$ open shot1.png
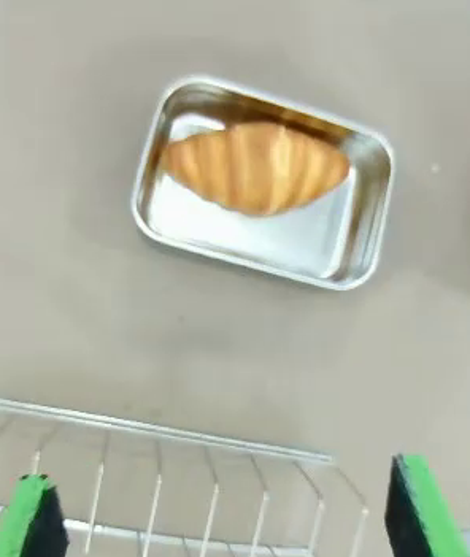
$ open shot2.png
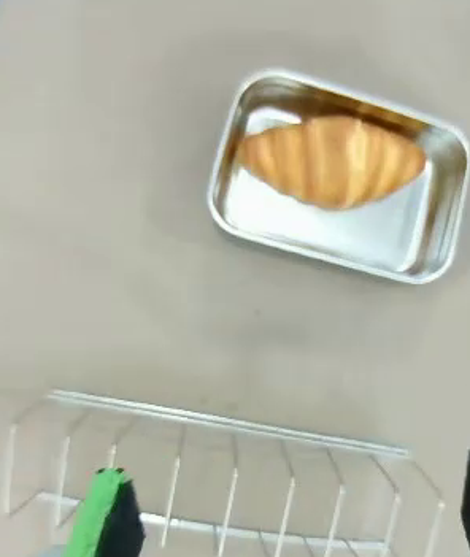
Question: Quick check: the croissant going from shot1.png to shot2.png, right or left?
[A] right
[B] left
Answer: A

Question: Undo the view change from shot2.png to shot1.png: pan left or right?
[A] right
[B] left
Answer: B

